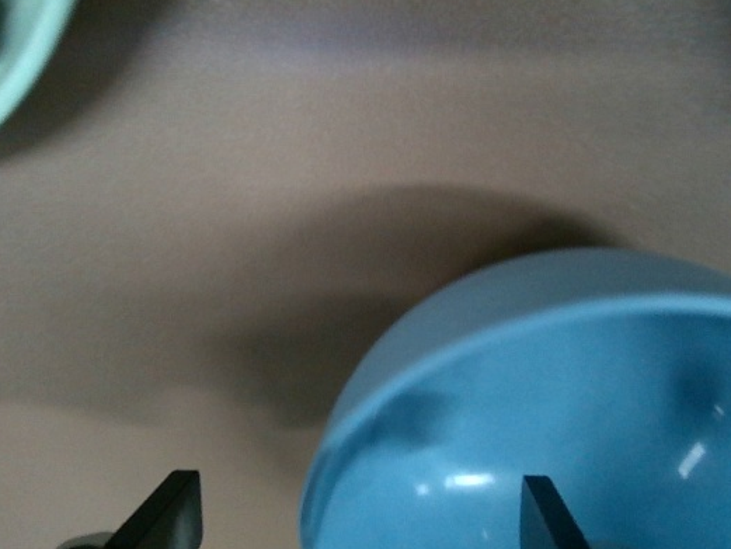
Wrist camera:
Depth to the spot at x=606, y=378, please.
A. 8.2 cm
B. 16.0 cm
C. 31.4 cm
B. 16.0 cm
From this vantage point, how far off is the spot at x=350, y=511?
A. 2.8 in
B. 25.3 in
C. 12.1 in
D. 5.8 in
D. 5.8 in
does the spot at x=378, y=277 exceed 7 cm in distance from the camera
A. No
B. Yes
B. Yes
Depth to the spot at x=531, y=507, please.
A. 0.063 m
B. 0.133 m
B. 0.133 m
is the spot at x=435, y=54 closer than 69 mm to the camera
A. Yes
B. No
B. No
